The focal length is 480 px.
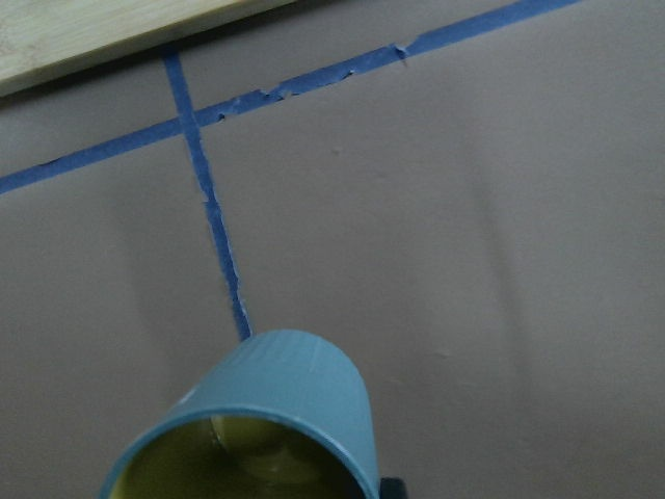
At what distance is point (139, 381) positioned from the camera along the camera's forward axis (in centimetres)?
29.5

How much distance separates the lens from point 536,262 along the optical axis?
0.253 meters

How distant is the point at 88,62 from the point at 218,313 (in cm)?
16.5

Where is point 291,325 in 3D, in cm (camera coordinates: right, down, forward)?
(-2.4, 4.5, 27.7)

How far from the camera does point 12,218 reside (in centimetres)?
30.4

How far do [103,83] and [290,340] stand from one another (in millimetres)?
212

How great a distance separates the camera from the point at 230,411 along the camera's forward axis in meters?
0.125

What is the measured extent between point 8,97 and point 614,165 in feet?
1.165

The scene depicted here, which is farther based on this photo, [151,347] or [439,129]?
[151,347]

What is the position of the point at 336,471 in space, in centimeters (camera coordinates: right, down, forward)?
(0.1, 8.7, 18.8)

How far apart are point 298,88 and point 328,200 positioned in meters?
0.064

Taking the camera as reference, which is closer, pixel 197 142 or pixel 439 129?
pixel 439 129

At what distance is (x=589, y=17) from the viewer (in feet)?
0.795

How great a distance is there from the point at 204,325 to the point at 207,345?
0.039 ft

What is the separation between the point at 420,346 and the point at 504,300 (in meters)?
0.051

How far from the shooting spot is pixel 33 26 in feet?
0.908

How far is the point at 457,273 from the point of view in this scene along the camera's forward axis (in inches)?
10.23

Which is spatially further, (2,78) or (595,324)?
(2,78)

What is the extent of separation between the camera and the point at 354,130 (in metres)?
0.265

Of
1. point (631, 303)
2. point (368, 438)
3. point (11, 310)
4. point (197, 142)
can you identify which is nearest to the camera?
point (368, 438)

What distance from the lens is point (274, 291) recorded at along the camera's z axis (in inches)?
10.93

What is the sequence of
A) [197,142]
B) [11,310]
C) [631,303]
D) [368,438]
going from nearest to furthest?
1. [368,438]
2. [631,303]
3. [197,142]
4. [11,310]

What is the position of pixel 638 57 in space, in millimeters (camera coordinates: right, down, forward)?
(153, -95, 240)
